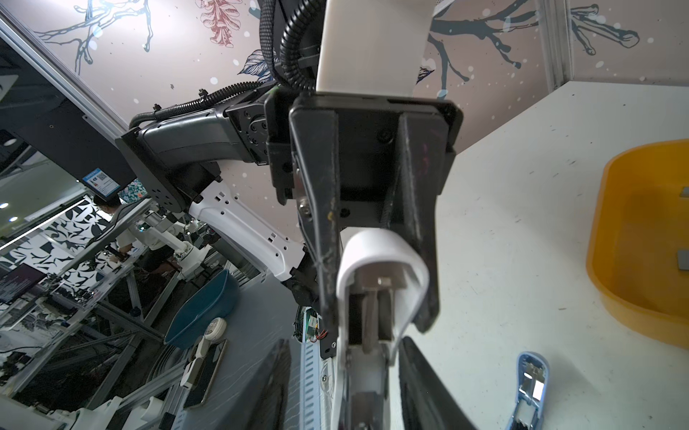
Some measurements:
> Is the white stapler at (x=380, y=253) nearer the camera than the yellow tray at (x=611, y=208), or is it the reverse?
The white stapler.
